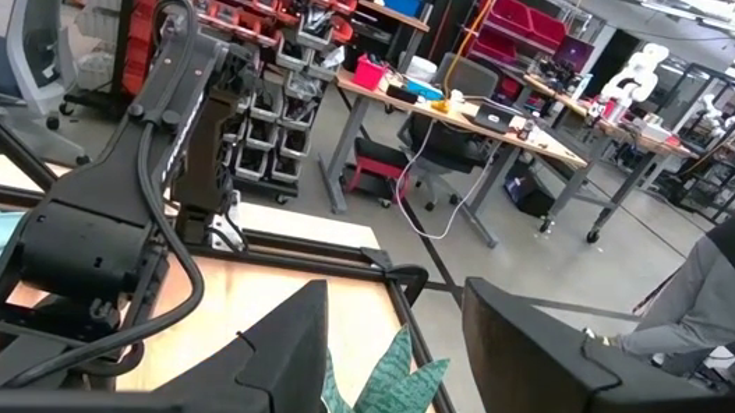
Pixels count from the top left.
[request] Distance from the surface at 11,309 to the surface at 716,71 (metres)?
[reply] About 6.10 meters
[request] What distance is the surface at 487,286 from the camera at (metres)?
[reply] About 0.10 meters
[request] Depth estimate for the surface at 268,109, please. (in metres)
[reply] About 2.41 meters
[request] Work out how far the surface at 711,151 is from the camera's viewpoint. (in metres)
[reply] About 4.95 meters
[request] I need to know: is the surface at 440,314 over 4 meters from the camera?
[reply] No
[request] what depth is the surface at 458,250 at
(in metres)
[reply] About 3.03 meters
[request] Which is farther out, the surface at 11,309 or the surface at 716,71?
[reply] The surface at 716,71
